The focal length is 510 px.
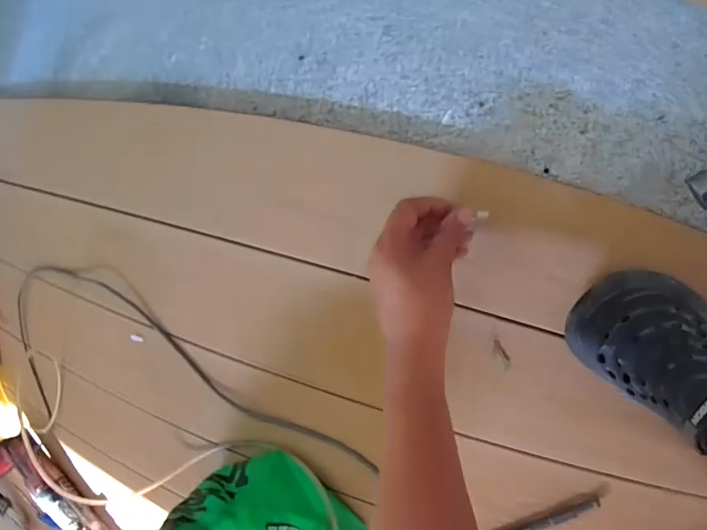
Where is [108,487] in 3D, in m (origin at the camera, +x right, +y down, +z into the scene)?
(-0.531, 0.395, 0.882)

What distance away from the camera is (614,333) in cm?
41.3

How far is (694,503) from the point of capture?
1.526ft

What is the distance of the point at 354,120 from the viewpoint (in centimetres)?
55.2

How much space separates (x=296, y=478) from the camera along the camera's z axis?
610mm

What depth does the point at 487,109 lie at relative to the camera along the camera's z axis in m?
0.49

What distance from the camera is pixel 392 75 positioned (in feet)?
1.72

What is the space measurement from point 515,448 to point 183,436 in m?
0.51

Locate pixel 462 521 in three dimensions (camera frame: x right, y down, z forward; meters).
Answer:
(0.071, 0.184, 0.331)

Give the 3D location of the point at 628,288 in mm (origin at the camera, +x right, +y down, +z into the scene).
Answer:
(248, 17, 417)

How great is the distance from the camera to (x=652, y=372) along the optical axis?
39.7cm

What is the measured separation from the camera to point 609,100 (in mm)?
443

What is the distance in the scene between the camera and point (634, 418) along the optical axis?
0.48m
